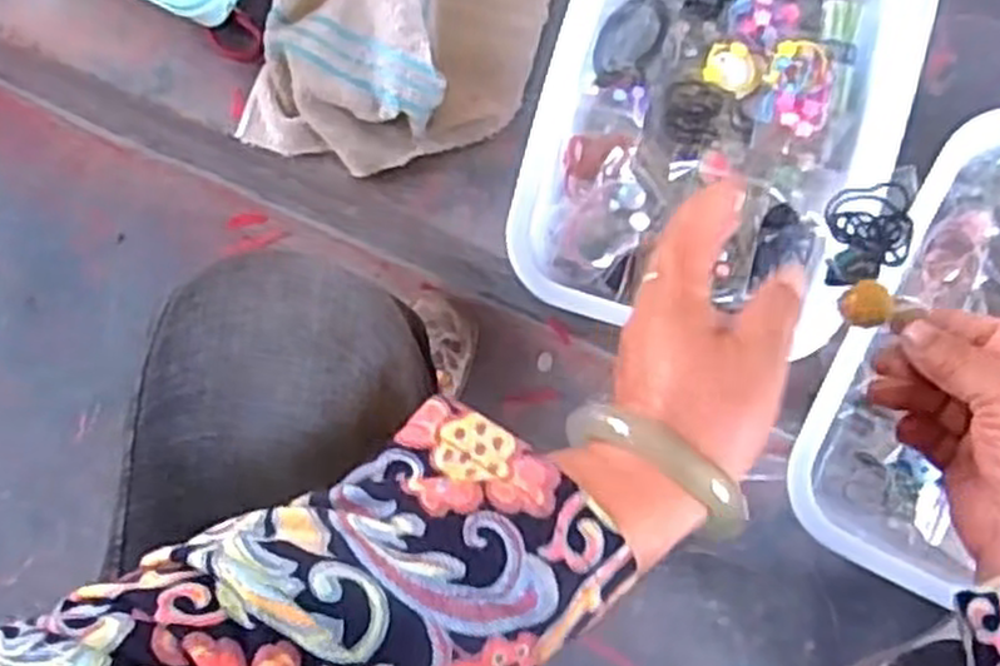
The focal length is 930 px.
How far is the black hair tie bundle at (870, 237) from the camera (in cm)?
42.3
